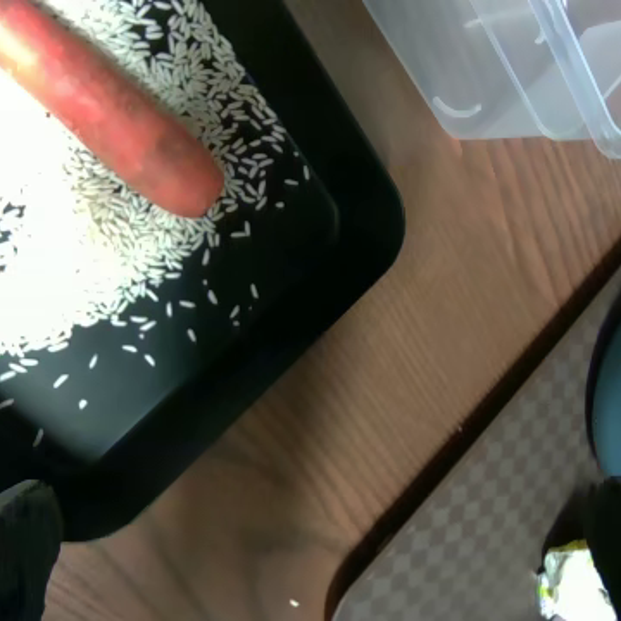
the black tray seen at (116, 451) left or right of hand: left
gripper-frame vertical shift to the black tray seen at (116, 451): 8.2 cm down
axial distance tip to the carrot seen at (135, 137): 12.6 cm
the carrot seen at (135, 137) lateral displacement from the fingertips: 6.4 cm to the left
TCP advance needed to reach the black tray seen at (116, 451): 11.2 cm
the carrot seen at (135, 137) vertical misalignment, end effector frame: 4.2 cm up
